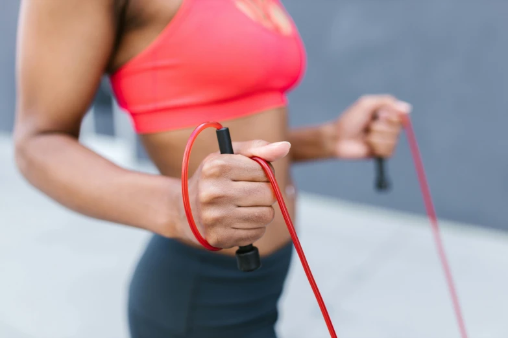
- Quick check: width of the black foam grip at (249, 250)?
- 1.9 centimeters
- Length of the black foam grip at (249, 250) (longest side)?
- 13.3 centimeters
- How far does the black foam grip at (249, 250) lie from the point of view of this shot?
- 66.2 centimeters
